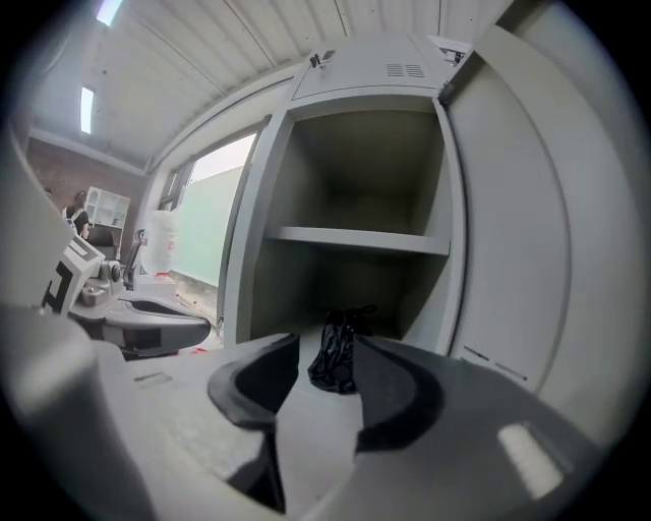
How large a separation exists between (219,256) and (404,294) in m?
1.54

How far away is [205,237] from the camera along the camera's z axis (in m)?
1.40

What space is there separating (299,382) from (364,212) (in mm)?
531

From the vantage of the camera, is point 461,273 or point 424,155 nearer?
point 461,273

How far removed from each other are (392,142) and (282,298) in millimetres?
383

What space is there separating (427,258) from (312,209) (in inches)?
11.13

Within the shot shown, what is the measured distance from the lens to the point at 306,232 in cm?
23.4

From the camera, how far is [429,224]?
0.26 m

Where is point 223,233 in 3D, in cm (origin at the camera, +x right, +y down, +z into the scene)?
(-98.4, -25.2, 130.3)

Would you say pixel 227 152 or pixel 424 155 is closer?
pixel 424 155

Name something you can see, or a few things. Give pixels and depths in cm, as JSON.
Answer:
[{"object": "locker", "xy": [306, 174], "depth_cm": 30.5}, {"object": "folded black umbrella", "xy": [336, 359], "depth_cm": 16.3}, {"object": "shelf", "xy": [356, 239], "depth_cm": 21.0}]

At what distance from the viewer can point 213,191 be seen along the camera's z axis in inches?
57.29

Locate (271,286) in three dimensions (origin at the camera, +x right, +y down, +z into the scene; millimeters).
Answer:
(-93, 45, 251)

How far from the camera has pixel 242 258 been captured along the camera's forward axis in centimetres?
19.3

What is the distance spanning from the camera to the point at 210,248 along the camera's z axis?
1.36 metres

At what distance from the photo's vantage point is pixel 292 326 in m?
0.34

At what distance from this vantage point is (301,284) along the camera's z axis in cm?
38.1

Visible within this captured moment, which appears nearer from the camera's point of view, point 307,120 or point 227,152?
point 307,120
